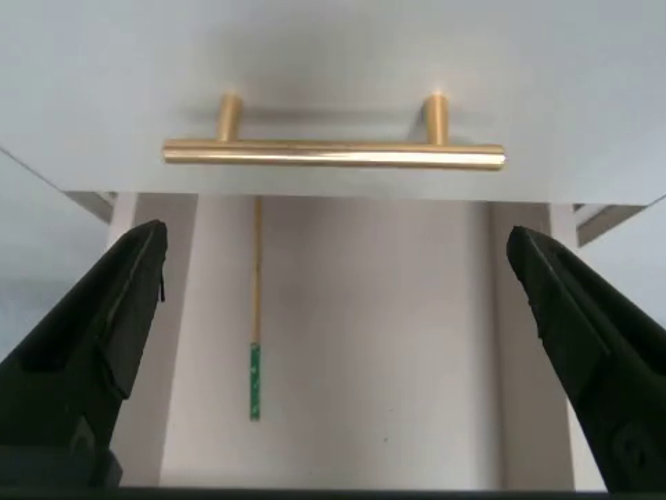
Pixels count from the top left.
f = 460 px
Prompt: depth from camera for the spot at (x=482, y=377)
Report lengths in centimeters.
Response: 44.0 centimeters

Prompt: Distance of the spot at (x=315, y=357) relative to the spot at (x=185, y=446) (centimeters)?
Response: 15.1 centimeters

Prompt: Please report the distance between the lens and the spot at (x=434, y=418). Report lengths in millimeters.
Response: 434 millimeters

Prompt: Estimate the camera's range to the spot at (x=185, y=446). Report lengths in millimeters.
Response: 429 millimeters

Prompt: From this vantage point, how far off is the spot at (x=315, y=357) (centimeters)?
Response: 45.3 centimeters

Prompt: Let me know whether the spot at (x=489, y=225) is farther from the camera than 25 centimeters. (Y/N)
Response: Y

